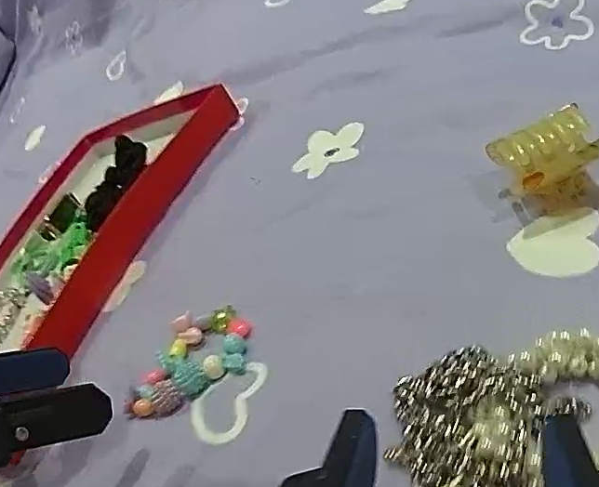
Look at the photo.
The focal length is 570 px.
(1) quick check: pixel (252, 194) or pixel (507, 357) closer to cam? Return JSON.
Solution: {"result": "pixel (507, 357)"}
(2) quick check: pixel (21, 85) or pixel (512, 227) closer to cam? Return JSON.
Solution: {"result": "pixel (512, 227)"}
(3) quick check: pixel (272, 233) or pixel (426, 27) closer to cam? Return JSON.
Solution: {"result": "pixel (272, 233)"}
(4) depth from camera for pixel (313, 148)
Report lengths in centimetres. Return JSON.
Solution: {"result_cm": 32.3}
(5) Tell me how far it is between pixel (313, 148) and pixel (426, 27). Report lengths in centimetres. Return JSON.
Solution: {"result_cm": 11.4}
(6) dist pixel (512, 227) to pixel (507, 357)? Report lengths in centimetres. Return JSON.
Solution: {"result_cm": 6.2}
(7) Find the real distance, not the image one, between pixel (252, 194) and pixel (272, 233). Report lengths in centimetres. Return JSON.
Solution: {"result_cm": 4.5}
